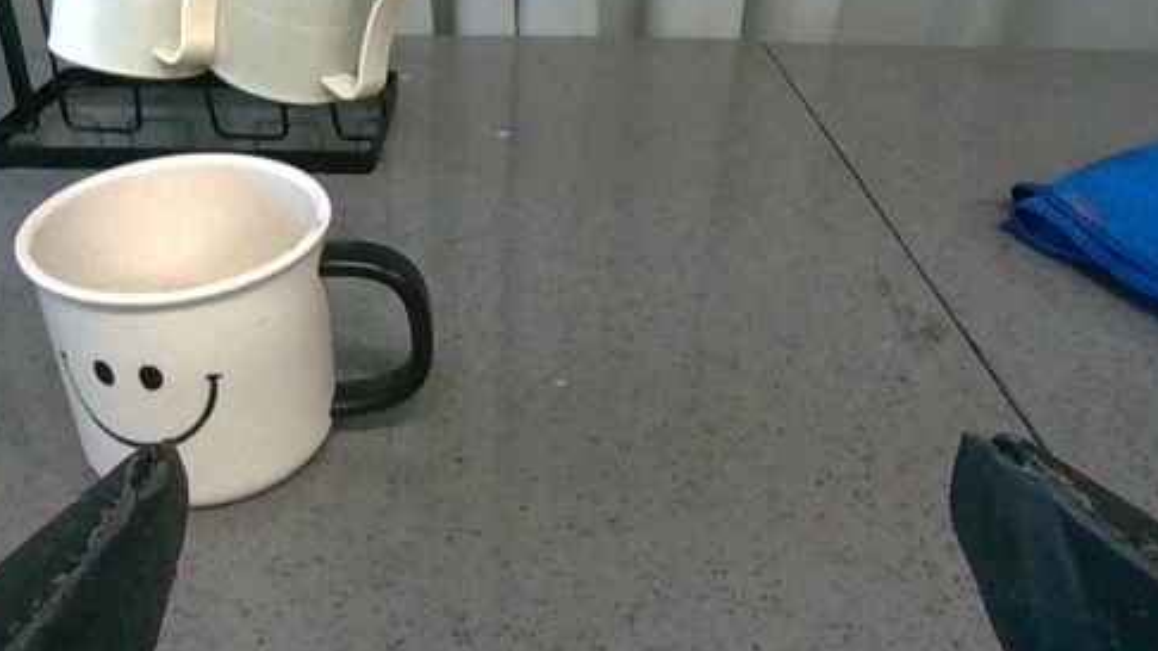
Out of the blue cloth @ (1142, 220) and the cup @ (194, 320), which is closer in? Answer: The cup.
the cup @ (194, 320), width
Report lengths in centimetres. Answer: Approximately 10.6 cm.
